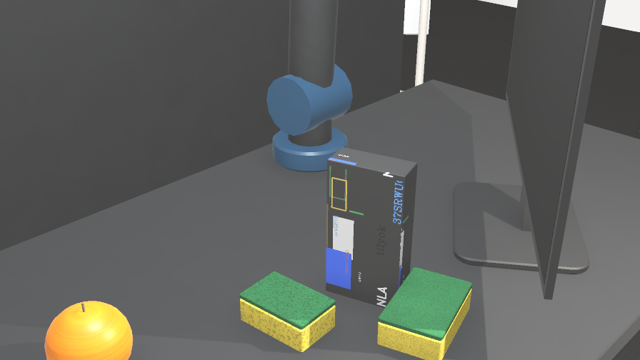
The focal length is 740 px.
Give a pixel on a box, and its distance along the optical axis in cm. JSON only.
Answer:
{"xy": [368, 224], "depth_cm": 82.1}

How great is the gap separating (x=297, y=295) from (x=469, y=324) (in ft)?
0.646

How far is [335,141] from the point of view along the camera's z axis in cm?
119.6

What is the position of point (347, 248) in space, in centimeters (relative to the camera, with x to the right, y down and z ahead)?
(3.1, 7.8, 84.9)

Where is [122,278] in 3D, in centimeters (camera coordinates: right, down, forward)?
(-24.3, 12.2, 91.1)

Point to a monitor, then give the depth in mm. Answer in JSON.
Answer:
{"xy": [541, 148], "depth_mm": 817}

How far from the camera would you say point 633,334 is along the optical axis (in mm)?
859

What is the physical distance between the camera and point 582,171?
1182 mm

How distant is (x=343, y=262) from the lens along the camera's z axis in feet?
2.822

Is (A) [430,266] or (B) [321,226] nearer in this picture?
(A) [430,266]

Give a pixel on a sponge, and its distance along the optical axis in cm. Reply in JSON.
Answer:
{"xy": [288, 311], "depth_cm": 79.5}

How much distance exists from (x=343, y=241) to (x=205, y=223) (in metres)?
0.264

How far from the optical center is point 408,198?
2.637 ft

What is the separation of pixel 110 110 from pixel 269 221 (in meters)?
0.312

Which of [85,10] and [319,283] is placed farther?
[85,10]

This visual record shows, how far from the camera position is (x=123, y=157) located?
1.176m

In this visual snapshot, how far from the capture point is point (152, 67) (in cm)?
116.1

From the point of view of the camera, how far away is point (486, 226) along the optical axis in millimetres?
1009

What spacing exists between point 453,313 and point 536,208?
5.90 inches

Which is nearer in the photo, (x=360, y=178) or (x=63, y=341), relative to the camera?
(x=63, y=341)
